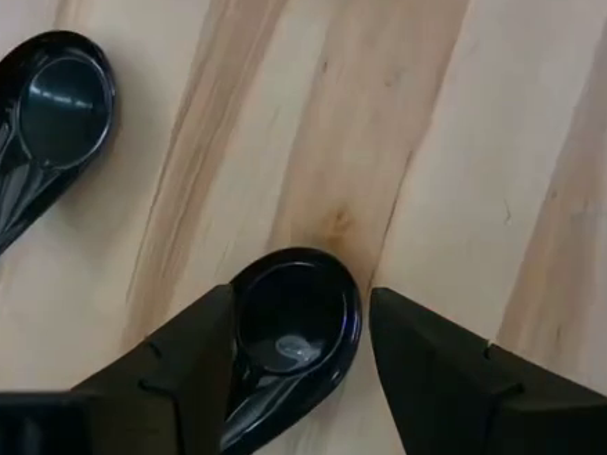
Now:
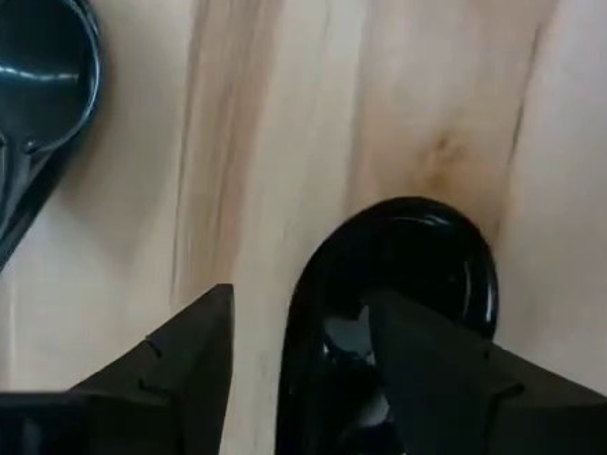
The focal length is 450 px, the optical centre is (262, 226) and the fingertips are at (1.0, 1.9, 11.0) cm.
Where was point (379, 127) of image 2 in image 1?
[299, 196]
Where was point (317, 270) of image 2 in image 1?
[238, 287]
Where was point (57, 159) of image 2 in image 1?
[66, 176]
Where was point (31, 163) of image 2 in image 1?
[44, 176]
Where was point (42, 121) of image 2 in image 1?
[59, 148]
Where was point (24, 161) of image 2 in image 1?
[39, 173]
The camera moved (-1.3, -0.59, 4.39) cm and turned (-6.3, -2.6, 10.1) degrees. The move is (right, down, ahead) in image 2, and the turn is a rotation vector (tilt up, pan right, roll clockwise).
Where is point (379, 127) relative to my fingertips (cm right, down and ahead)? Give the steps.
Match in image 1: (299, 196)
Lens distortion: small
With the camera's turn undone = (299, 196) rotated by (6.3, 2.6, -10.1) degrees = (310, 138)
Disparity in x = 310 - 379 = -69 px
Pixels from centre = 310 - 262 = 48 px
Depth = (focal length × move right - pixels from centre × move ahead) / disparity = (450 × (-1.3) - 48 × 4.39) / (-69) = (-585 - 210.72) / (-69) = -795.72 / (-69) = 11.5 cm
Right of the camera = (x - centre x) × depth / focal length = (379 - 262) × 11.5 / 450 = 3.0 cm
Down from the camera = (y - centre y) × depth / focal length = (127 - 226) × 11.5 / 450 = -2.5 cm
Offset = (right, down, depth) - fingertips = (3.0, -2.5, 11.5) - (1.0, 1.9, 11.0) = (2.0, -4.4, 0.5) cm
Would closing now pinch that exact spot? no
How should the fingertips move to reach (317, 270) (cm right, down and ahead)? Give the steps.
Match in image 1: (238, 287)
Lens distortion: small
With the camera's turn undone = (238, 287) rotated by (6.3, 2.6, -10.1) degrees = (265, 239)
Disparity in x = 265 - 317 = -52 px
Pixels from centre = 265 - 262 = 3 px
Depth = (focal length × move right - pixels from centre × move ahead) / disparity = (450 × (-1.3) - 3 × 4.39) / (-52) = (-585 - 13.17) / (-52) = -598.17 / (-52) = 11.5 cm
Right of the camera = (x - centre x) × depth / focal length = (317 - 262) × 11.5 / 450 = 1.4 cm
Down from the camera = (y - centre y) × depth / focal length = (270 - 226) × 11.5 / 450 = 1.1 cm
Offset = (right, down, depth) - fingertips = (1.4, 1.1, 11.5) - (1.0, 1.9, 11.0) = (0.4, -0.8, 0.5) cm
Would closing now pinch that exact spot? maybe
